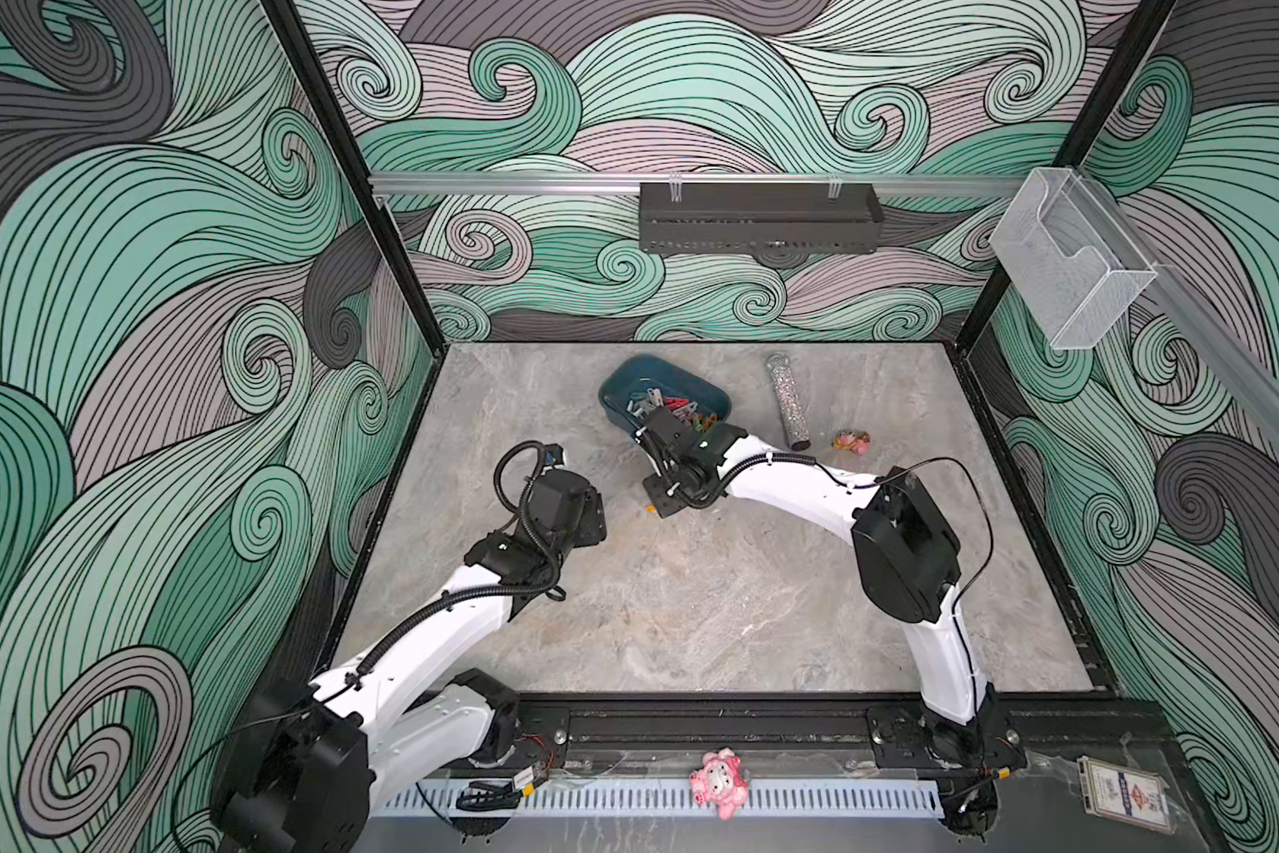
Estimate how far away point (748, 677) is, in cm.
80.4
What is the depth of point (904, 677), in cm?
80.6
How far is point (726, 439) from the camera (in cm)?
66.9
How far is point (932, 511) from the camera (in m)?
0.546
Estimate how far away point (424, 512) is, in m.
0.971
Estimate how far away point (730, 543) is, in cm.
93.9
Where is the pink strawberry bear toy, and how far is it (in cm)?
(858, 441), 102.3 cm
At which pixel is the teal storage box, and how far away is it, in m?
(625, 376), 1.104 m
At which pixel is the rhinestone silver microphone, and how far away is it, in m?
(778, 363), 1.144 m
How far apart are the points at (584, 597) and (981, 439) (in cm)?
79.6
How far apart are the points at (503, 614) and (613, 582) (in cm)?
35.0
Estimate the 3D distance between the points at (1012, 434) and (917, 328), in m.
0.297
